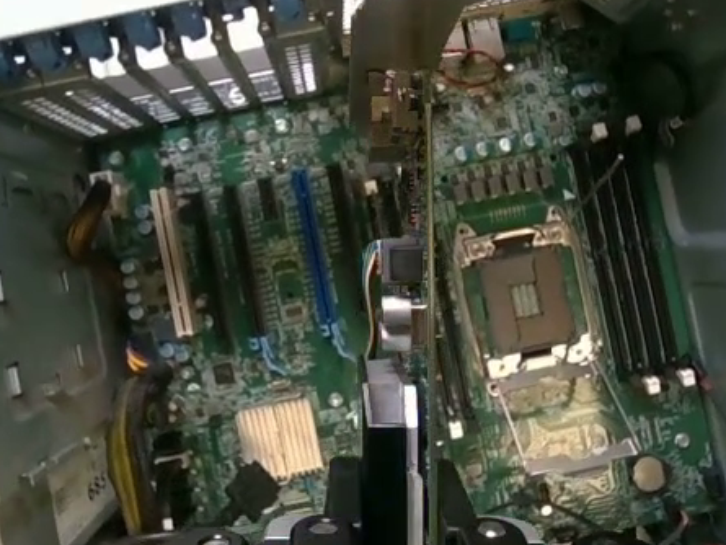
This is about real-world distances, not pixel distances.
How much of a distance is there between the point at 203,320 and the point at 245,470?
9.2 centimetres

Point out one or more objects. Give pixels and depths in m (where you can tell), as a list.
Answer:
- motherboard [279, 327]: 0.380 m
- gpu [395, 309]
- CPU socket [531, 301]: 0.383 m

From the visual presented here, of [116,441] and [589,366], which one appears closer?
[116,441]

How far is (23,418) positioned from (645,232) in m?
0.34

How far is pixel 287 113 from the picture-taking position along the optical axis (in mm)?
379

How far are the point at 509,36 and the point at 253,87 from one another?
0.15 metres

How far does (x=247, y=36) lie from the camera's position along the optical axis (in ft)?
0.89

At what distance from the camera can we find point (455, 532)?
10.9 cm

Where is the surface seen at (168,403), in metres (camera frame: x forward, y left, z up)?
(0.375, 0.113, -0.076)

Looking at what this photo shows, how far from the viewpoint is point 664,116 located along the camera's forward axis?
1.178 ft

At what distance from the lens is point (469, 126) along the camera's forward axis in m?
0.38

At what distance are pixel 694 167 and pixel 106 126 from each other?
32.1cm

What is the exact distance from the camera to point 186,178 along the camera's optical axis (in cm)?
37.6

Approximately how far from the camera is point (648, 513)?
38.8 centimetres

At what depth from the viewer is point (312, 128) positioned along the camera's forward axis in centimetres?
37.9

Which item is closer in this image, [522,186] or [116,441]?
[116,441]

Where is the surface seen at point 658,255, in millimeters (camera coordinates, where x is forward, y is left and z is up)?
(383, -174, 10)

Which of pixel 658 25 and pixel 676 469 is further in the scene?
pixel 676 469
